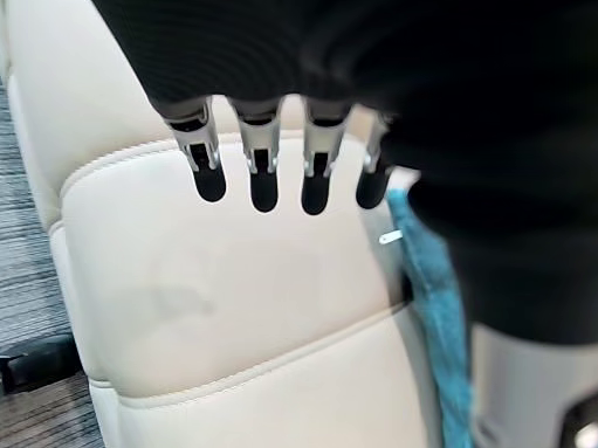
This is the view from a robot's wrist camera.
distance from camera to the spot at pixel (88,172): 0.277m
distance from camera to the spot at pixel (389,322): 0.335m
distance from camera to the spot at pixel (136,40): 0.078m
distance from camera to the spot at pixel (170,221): 0.269m
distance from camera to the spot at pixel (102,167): 0.275m
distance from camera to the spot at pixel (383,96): 0.064m
